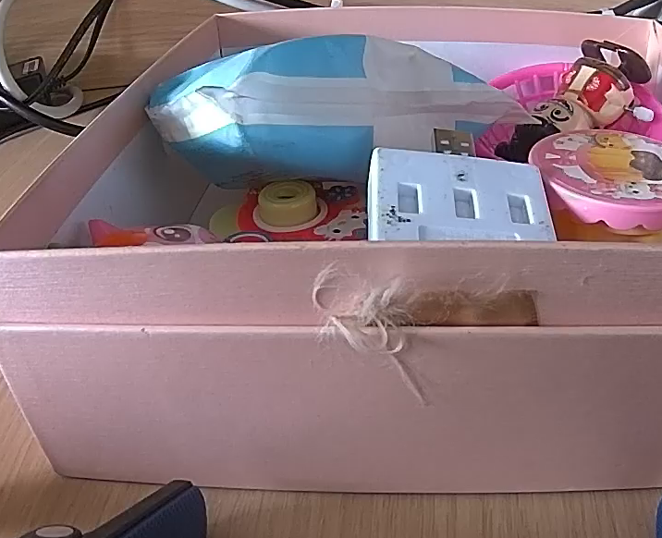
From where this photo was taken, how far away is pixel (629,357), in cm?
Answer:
12.3 centimetres
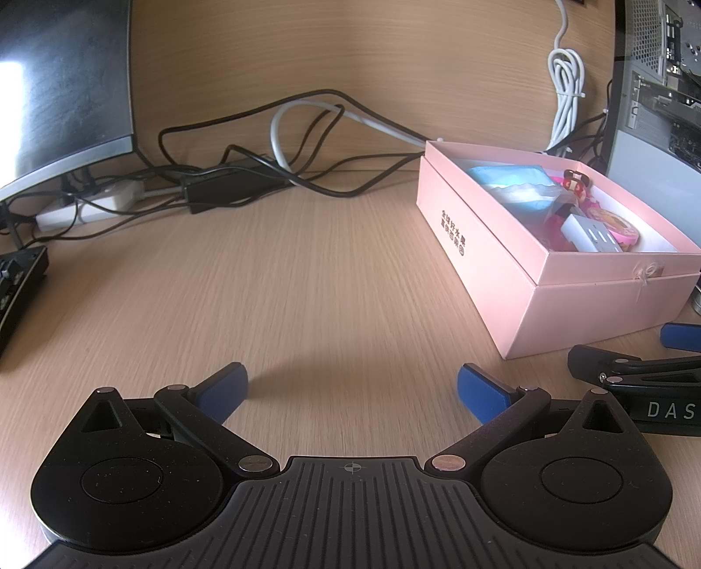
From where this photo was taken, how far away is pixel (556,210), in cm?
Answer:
18.8 centimetres
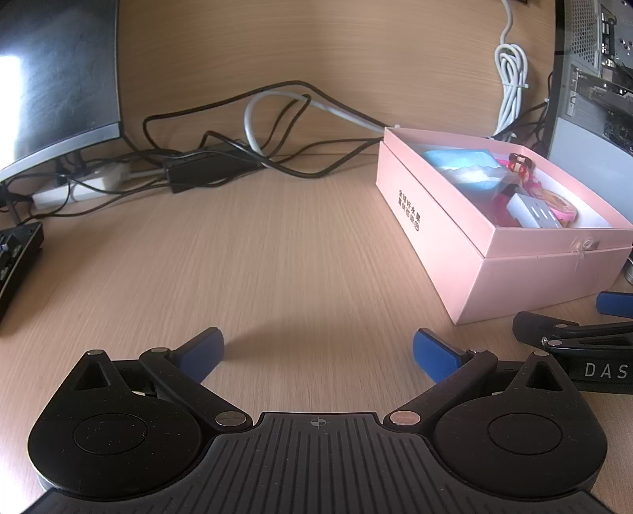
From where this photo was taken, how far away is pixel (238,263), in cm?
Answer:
20.9 centimetres
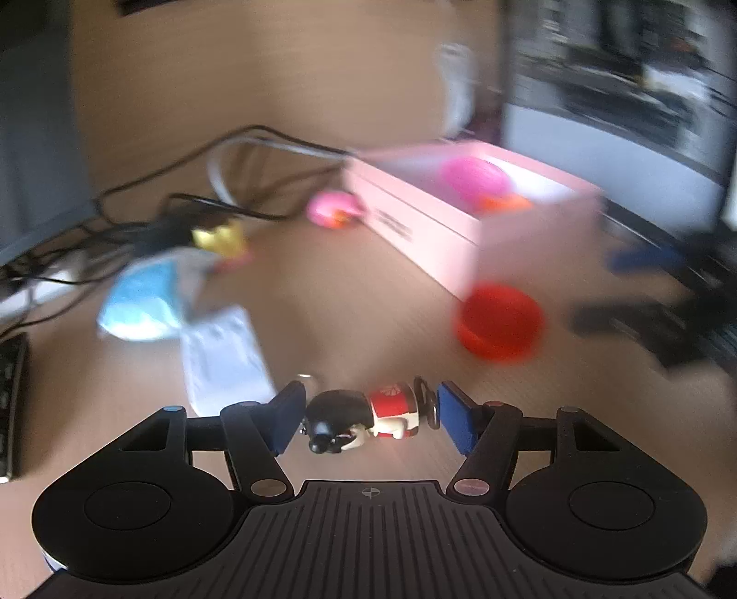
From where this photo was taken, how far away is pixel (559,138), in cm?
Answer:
36.4 centimetres
